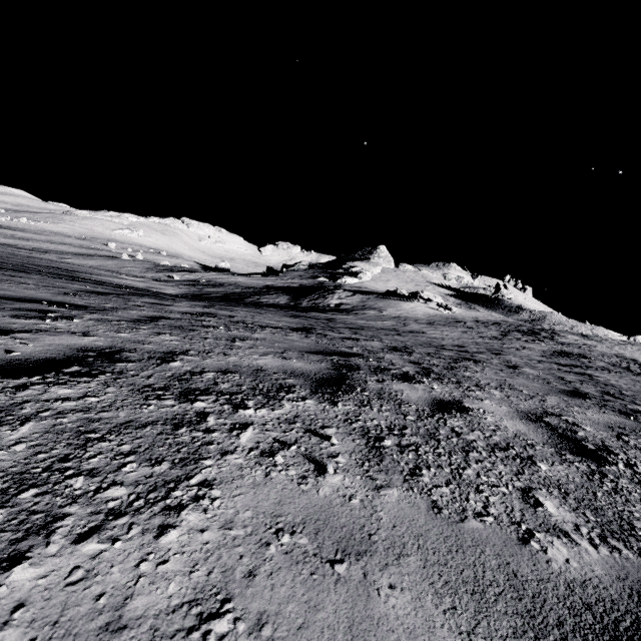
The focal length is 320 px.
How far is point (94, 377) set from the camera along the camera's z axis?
6.86 feet

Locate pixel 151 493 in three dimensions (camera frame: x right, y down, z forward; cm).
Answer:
(-61, 63, 116)

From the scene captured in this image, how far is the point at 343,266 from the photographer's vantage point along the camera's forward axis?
70.4 meters

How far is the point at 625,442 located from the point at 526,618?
10.4 ft

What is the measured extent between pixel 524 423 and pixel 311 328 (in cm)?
542

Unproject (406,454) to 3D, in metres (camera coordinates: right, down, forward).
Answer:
(0.51, 0.79, 1.90)

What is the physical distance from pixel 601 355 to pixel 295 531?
2494 centimetres

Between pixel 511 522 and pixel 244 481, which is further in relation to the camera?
pixel 511 522

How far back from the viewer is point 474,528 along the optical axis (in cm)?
135

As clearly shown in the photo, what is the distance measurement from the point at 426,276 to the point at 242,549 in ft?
270

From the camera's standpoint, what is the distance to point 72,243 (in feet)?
239

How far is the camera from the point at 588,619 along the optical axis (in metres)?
1.02

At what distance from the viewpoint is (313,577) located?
0.96 metres

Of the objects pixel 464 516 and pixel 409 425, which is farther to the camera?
pixel 409 425

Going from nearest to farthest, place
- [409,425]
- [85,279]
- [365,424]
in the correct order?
1. [365,424]
2. [409,425]
3. [85,279]

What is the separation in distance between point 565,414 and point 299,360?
3.19 m

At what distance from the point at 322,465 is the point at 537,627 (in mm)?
922

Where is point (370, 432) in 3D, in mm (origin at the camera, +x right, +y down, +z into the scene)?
(327, 736, 2113)

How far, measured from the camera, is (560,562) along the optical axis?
125 cm

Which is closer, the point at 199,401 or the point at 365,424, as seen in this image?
the point at 199,401

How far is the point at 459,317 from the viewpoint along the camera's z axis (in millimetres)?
28250

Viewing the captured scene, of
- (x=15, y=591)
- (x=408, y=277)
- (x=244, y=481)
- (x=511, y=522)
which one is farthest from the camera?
(x=408, y=277)

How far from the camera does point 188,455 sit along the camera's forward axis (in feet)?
4.73
